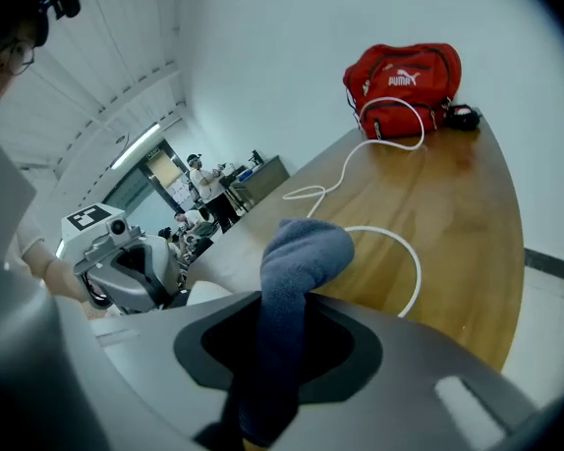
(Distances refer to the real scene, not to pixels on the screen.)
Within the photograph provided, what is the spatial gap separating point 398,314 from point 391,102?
477mm

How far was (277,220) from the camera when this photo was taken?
35.4 cm

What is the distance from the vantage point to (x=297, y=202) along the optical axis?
36.5 centimetres

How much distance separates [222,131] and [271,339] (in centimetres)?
259.5

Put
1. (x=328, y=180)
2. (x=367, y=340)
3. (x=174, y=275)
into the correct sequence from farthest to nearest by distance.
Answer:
(x=328, y=180) > (x=174, y=275) > (x=367, y=340)

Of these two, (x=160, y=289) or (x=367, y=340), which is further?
(x=160, y=289)

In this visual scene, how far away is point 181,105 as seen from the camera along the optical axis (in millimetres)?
2361

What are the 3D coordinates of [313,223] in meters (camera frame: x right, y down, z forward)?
(0.025, -0.002, 0.117)

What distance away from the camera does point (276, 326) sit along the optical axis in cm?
8.1

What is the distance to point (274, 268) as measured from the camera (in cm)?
9.6

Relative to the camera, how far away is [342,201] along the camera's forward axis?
264mm

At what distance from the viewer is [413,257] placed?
0.394 ft

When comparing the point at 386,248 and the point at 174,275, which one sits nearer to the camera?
the point at 174,275

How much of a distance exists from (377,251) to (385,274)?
0.032 metres

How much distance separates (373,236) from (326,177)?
0.852ft

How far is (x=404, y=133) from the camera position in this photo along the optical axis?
0.290m

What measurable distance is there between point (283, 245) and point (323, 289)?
9.0 centimetres

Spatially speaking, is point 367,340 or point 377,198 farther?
point 377,198

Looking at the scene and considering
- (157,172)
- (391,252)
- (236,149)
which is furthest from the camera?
(157,172)

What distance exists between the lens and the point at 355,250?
17.3 centimetres

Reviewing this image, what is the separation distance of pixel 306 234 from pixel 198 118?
3.458m

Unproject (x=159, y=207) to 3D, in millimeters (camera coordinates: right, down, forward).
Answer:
(-3142, -439, 3176)

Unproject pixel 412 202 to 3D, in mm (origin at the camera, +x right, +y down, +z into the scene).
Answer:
(180, -30, 165)
